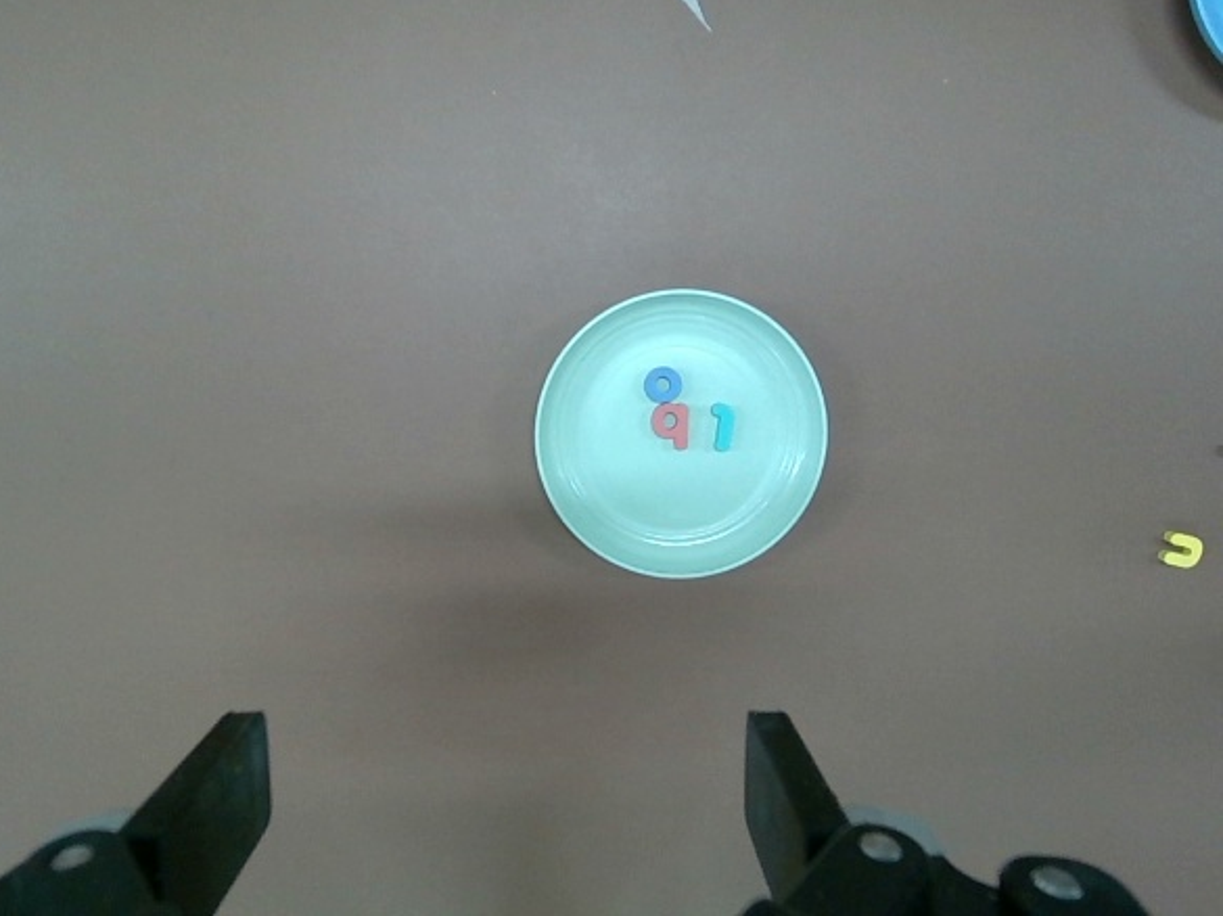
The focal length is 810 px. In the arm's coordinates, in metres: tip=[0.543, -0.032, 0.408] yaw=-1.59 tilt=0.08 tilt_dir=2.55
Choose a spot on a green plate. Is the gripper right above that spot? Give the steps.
Green plate: pixel (682, 419)
Going straight down, the gripper lands at: (570, 423)
Gap right in the picture: about 0.077 m
Gap up in the picture: about 0.000 m
Picture right, in the arm's axes = (cos(yaw), sin(yaw)) = (cos(-1.59), sin(-1.59)) = (-0.019, -1.000)
Picture up, in the arm's axes = (-sin(yaw), cos(yaw)) = (1.000, -0.019)
Move = gap right * picture right + gap up * picture up = 0.077 * (-0.019, -1.000) + 0.000 * (1.000, -0.019) = (-0.001, -0.077) m
Target = tip + move = (0.543, -0.032) + (-0.001, -0.077) = (0.542, -0.109) m
Distance to move = sqrt((-0.001)^2 + (-0.077)^2) = 0.077 m
Lined up (within 0.02 m)? 0.077 >= 0.02, so no
